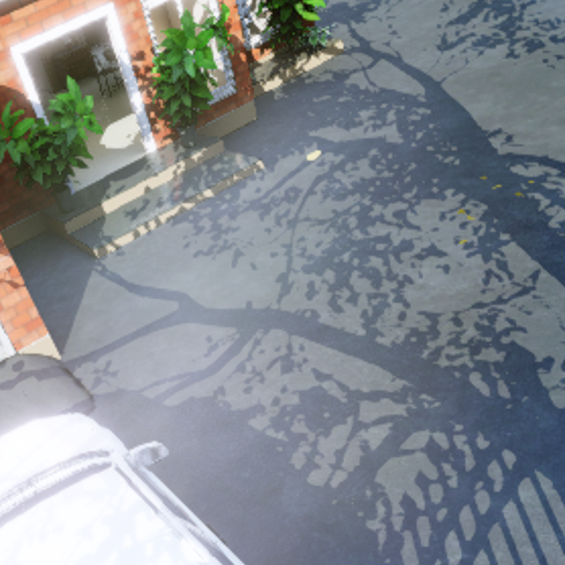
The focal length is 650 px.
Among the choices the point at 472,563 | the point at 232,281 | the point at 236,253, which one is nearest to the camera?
the point at 472,563

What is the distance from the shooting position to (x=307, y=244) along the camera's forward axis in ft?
27.0

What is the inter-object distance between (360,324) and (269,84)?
873 cm

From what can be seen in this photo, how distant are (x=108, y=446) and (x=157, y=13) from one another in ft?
35.9

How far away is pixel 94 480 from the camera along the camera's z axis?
10.9 ft

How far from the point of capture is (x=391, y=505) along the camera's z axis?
4584mm

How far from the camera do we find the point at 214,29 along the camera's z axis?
10.7 metres

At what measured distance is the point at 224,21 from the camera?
1082cm

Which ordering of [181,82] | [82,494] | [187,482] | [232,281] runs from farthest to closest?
[181,82] > [232,281] > [187,482] > [82,494]

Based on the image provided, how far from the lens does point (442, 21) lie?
1508 centimetres

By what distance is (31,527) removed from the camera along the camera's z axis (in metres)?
3.04

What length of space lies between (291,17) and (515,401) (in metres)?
10.5

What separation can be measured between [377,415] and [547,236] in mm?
2938

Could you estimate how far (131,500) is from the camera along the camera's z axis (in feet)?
10.1

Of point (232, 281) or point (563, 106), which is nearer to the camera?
point (232, 281)

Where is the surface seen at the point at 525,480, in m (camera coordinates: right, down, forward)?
(1.61, 1.37, 4.61)

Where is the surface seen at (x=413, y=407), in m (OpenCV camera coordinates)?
(1.02, 1.04, 5.43)

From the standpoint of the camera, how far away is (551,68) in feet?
37.0

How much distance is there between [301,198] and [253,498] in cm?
535

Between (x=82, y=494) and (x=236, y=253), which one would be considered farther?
(x=236, y=253)

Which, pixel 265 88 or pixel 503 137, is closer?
pixel 503 137

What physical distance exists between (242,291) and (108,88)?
1006cm

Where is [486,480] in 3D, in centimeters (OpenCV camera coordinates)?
(138, 140, 466)
